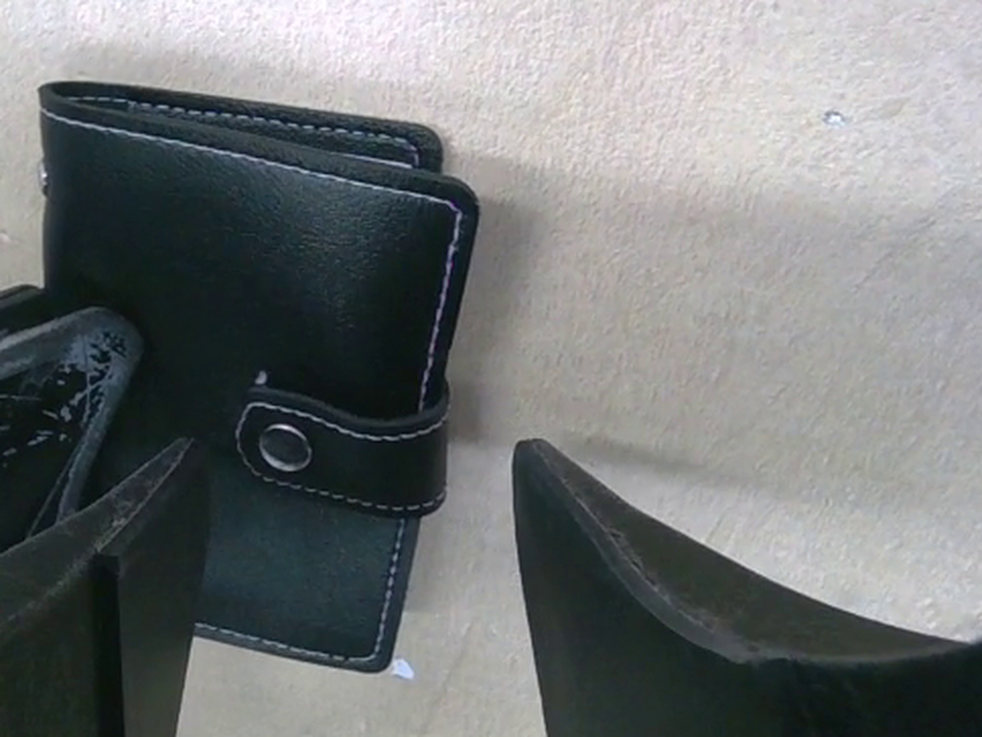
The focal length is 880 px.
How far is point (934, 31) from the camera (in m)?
0.127
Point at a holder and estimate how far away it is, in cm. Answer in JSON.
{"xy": [246, 254], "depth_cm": 14.6}
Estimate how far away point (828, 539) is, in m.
0.162
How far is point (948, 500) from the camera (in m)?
0.154
